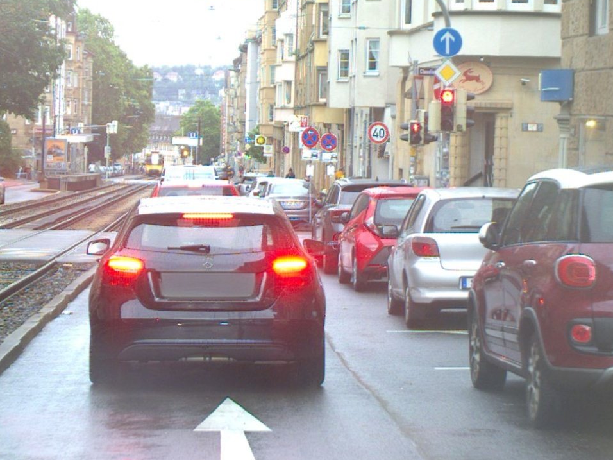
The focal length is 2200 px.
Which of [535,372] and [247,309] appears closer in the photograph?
[535,372]

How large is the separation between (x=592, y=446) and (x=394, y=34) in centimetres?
6607

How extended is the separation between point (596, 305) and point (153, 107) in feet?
12.8

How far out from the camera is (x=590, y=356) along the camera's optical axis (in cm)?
1340

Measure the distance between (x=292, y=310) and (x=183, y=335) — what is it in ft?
2.65

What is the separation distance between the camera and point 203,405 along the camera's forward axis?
615 inches

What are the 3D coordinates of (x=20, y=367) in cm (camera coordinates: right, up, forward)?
(-228, -109, 1742)

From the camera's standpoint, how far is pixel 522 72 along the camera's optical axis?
5585cm

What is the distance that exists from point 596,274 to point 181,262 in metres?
3.49

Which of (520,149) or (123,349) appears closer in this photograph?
(123,349)

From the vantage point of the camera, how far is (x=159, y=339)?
15.7 meters

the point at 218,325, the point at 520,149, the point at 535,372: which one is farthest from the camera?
the point at 520,149

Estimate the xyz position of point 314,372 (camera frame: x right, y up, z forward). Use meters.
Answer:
(0.06, -1.03, 16.05)

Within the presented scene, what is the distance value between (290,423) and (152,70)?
3066 mm

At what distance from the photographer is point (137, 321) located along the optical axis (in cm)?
1569

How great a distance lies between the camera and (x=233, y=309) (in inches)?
617

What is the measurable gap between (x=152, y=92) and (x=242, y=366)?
2058 millimetres

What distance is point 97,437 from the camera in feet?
43.7

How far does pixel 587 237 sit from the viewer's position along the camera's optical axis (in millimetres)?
14092

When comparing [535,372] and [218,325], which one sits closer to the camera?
[535,372]

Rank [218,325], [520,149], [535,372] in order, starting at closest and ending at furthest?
1. [535,372]
2. [218,325]
3. [520,149]

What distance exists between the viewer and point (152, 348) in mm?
15575

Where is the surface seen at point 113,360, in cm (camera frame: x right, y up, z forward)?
(-138, -93, 1567)
